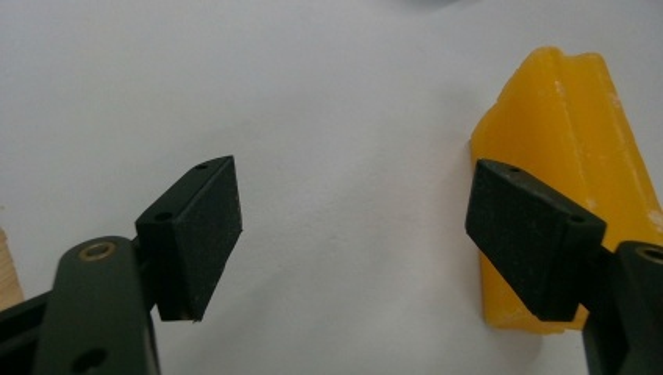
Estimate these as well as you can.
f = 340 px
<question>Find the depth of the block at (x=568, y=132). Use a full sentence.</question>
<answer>The z-distance from the camera to the block at (x=568, y=132) is 12 centimeters.</answer>
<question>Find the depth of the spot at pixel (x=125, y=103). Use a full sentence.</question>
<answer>The z-distance from the camera to the spot at pixel (x=125, y=103) is 19 centimeters.</answer>
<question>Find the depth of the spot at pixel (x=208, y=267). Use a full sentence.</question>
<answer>The z-distance from the camera to the spot at pixel (x=208, y=267) is 8 centimeters.</answer>
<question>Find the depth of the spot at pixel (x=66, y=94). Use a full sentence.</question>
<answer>The z-distance from the camera to the spot at pixel (x=66, y=94) is 19 centimeters.</answer>
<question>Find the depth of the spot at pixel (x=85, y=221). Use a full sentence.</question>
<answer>The z-distance from the camera to the spot at pixel (x=85, y=221) is 15 centimeters.</answer>
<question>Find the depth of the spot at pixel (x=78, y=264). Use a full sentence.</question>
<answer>The z-distance from the camera to the spot at pixel (x=78, y=264) is 7 centimeters.</answer>
